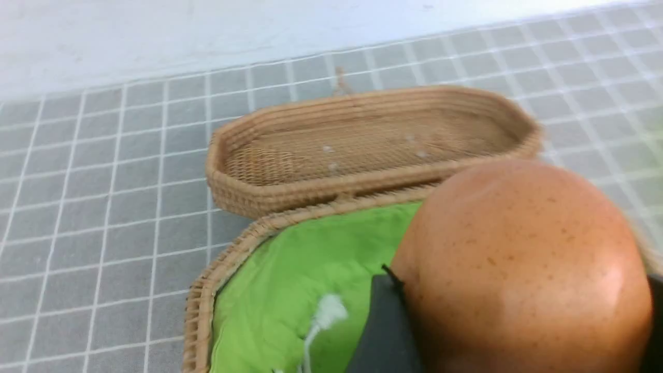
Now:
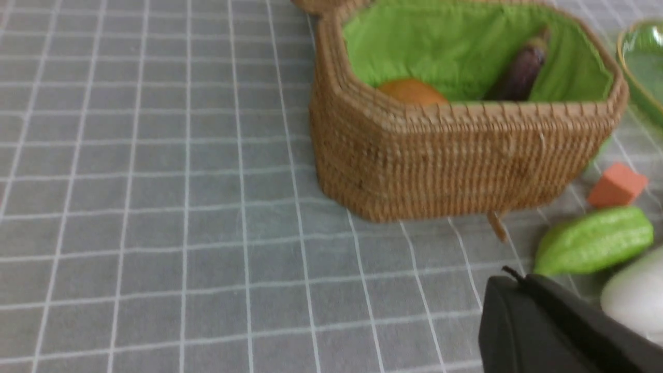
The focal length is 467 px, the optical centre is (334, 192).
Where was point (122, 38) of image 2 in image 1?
[29, 243]
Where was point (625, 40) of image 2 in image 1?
out of view
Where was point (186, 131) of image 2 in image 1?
out of view
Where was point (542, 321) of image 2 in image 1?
on the gripper
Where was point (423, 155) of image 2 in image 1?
out of view
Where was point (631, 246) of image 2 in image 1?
out of view
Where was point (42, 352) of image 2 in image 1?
out of view
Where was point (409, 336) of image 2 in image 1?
out of view
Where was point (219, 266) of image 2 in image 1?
out of view
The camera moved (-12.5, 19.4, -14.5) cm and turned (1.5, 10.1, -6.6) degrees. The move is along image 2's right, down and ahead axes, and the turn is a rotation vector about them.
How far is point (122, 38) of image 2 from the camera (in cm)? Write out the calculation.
Same point in image 1: (29, 243)
Lens distortion: small
Without the rotation = (29, 243) rotated by (-1.5, -10.1, 6.6) degrees = (-112, 218)
Disparity in x = -112 − 122 = -234 px
Pixels from centre = -112 − 334 = -446 px
Depth = (focal length × move right − pixels from centre × move ahead) ÷ disparity = (467 × (-12.5) − (-446) × (-14.5)) ÷ (-234) = (-5837.5 − 6467) ÷ (-234) = -12304.5 ÷ (-234) = 52.6 cm
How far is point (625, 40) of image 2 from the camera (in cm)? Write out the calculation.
Same point in image 1: out of view, so can't triangulate
Estimated depth ≈ 64.5 cm
